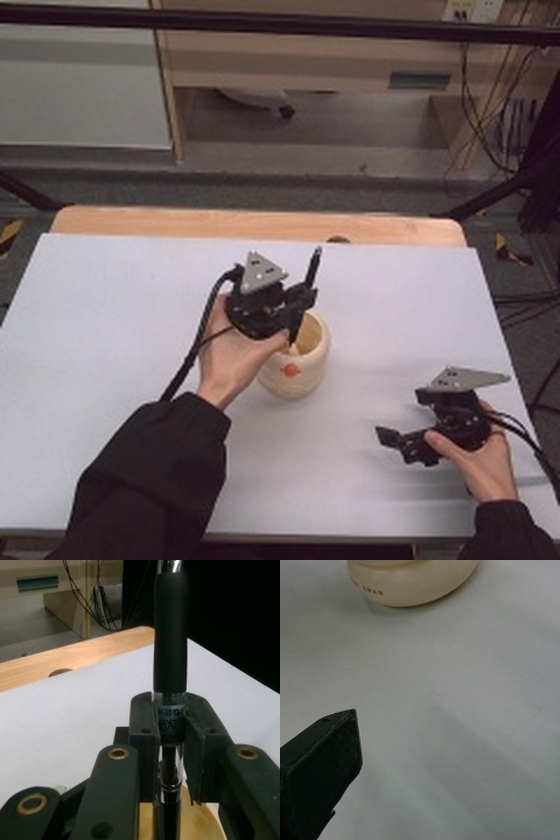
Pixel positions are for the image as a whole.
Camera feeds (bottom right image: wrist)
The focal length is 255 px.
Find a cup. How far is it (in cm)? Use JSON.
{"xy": [411, 580], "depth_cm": 16.2}
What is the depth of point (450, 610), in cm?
18.0
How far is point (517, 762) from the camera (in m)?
0.117
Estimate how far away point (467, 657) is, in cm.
15.5
